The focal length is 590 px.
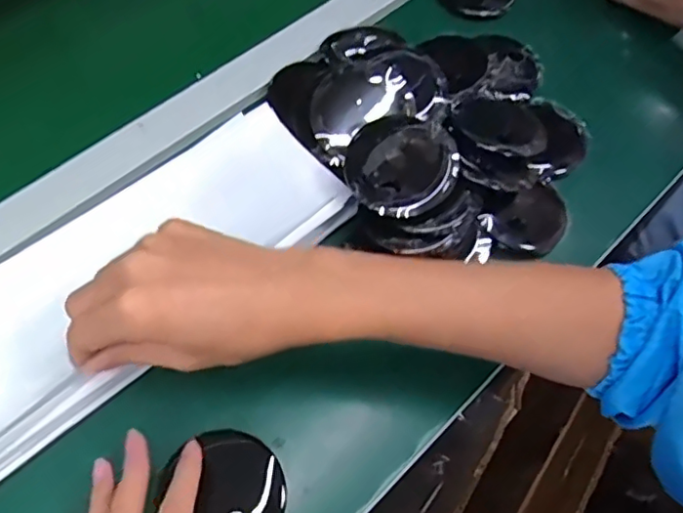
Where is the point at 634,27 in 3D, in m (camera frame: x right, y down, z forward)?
(0.291, -0.227, 0.590)

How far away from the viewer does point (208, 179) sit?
1.593 ft

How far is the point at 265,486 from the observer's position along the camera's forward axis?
36.6cm

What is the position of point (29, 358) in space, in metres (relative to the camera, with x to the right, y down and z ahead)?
(-0.207, 0.067, 0.385)

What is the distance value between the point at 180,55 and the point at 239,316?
2.234 ft

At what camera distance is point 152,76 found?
0.88m

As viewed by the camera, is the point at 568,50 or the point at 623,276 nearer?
the point at 623,276

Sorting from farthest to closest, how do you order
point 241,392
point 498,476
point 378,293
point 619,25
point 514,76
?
point 498,476 > point 619,25 > point 514,76 > point 241,392 > point 378,293

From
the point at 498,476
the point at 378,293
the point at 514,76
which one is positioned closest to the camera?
the point at 378,293

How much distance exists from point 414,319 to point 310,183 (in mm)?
183

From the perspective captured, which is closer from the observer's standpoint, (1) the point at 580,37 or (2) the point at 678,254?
(2) the point at 678,254

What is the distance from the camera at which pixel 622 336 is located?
1.083 ft

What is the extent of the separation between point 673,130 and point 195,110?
1.594 feet

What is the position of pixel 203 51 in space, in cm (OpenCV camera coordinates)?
(-20.4, -30.3, 86.3)

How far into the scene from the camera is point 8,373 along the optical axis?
0.38m

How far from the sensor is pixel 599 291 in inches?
13.31

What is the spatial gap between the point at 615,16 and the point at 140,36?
2.054ft

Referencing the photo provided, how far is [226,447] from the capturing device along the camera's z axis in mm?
369

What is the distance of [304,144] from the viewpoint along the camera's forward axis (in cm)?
47.4

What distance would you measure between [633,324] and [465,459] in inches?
18.39

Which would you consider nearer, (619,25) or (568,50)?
(619,25)

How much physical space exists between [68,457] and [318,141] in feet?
0.94

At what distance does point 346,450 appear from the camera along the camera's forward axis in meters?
0.38
